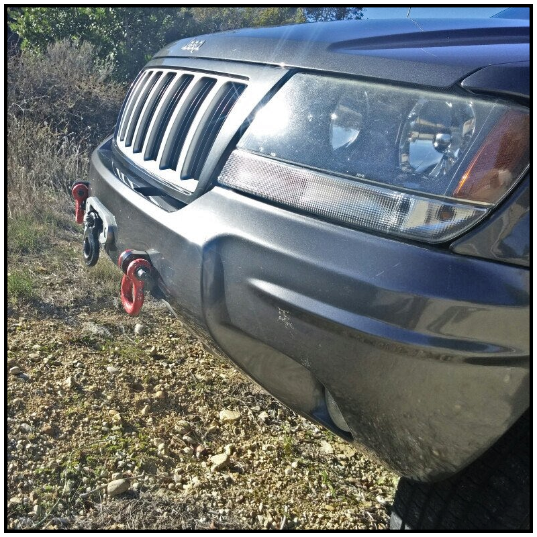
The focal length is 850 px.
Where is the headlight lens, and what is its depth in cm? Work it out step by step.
Pixel: (382, 154)
Edge pixels: (237, 146), (527, 162)
Size in pixels = sqrt((527 - 237)^2 + (162 - 146)^2) = 290 px
Actual size: about 43.9 cm
Depth = focal length * actual size / size in pixels = 850 * 43.9 / 290 = 128.7 cm
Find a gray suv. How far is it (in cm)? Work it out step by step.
Pixel: (347, 235)
Edge pixels: (198, 38), (528, 525)
Size in pixels = sqrt((528 - 198)^2 + (525 - 38)^2) = 588 px
Actual size: about 91.3 cm
Depth = focal length * actual size / size in pixels = 850 * 91.3 / 588 = 132.0 cm
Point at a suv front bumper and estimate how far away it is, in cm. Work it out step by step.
Pixel: (342, 318)
Edge pixels: (90, 190), (523, 409)
Size in pixels = sqrt((523 - 90)^2 + (409 - 190)^2) = 485 px
Actual size: about 73.2 cm
Depth = focal length * actual size / size in pixels = 850 * 73.2 / 485 = 128.3 cm
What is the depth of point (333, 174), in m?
1.321
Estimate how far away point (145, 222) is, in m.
1.638
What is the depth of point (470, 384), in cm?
120.7
